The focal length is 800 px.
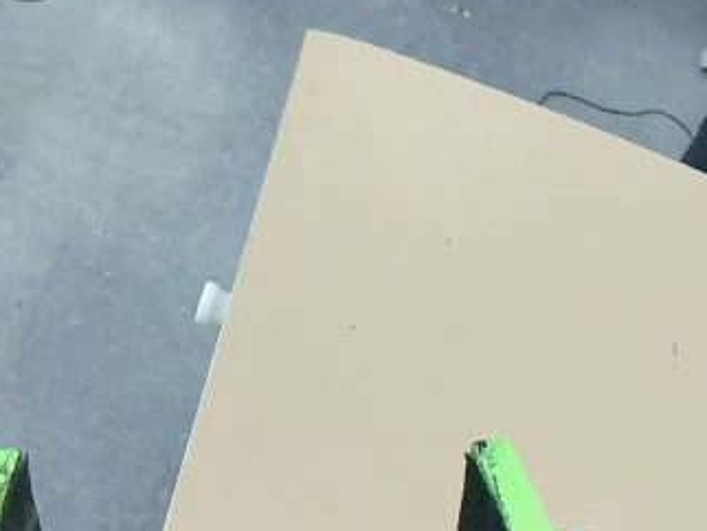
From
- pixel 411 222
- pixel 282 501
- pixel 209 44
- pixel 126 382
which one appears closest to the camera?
pixel 282 501

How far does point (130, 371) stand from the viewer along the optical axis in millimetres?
1239

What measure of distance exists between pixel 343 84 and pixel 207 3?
1.128 m

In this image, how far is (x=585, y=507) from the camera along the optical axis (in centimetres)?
47.9

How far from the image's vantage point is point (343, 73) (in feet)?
1.792

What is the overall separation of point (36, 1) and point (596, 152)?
4.140ft

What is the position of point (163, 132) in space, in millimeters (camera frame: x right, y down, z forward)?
(-345, -243, 1415)

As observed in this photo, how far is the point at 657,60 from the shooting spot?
1.909 m

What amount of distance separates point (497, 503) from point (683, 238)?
51.9cm

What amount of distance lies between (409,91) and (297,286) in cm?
17.3

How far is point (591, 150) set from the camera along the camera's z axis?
0.584m

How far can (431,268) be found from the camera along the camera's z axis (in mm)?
508

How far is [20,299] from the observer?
1.226 m

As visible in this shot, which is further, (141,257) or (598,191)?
(141,257)

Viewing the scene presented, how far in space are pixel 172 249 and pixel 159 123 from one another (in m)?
0.250

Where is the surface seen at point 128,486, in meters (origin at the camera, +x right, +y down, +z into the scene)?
(-0.343, 0.346, 1.173)

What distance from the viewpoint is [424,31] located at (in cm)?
169.4

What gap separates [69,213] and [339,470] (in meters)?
1.006

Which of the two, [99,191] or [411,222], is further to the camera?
[99,191]

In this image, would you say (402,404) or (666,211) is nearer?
(402,404)

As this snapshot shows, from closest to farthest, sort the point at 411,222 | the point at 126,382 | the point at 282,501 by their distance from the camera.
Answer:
the point at 282,501
the point at 411,222
the point at 126,382

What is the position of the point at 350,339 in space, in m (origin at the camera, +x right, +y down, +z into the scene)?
(-0.002, 0.044, 0.475)

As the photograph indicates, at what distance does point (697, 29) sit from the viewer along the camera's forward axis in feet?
6.604
